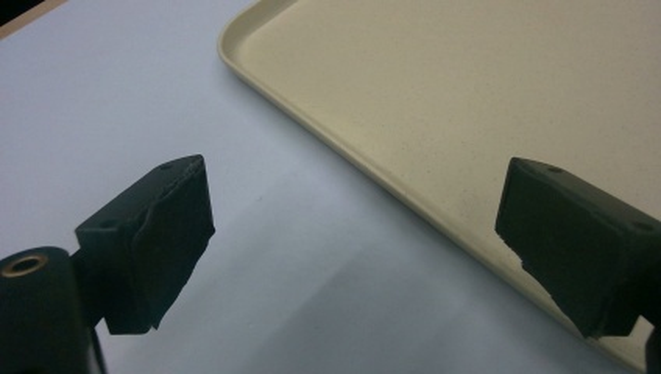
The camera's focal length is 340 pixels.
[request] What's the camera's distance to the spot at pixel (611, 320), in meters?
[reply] 0.066 meters.
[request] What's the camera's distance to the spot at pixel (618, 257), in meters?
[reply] 0.062 meters.
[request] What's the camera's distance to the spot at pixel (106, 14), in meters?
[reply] 0.279 meters.
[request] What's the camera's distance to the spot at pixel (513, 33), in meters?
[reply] 0.177 meters.
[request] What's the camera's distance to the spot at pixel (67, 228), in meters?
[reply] 0.175 meters.
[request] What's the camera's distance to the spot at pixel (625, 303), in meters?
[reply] 0.064 meters.
